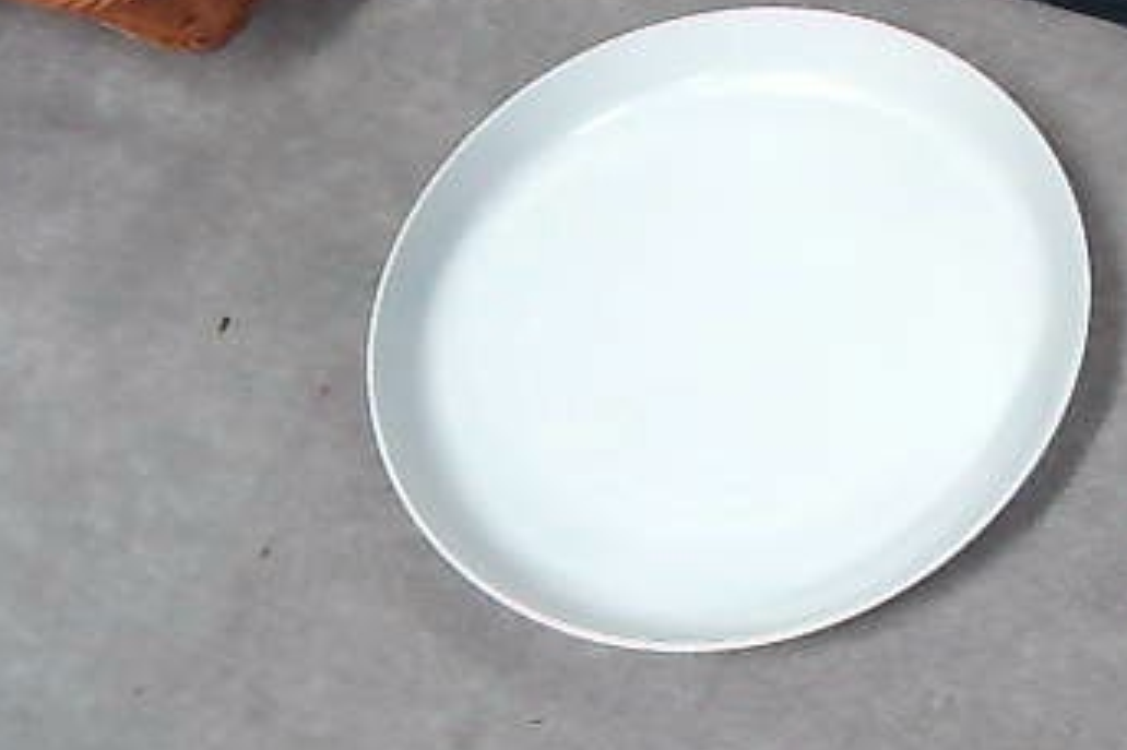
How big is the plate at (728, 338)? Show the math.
Real size ≈ 18.6 cm
Edges: (371, 330), (1086, 330)
Size in the image = 1086 - 371 = 715 px
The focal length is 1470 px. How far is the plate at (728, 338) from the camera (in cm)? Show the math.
Distance = focal length × real size / size in the image = 1470 × 18.6 / 715 = 38.2 cm
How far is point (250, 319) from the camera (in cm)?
43.3
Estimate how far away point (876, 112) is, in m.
0.400
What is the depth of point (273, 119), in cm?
45.9
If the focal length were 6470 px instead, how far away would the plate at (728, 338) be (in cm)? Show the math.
Distance = focal length × real size / size in the image = 6470 × 18.6 / 715 = 168.3 cm
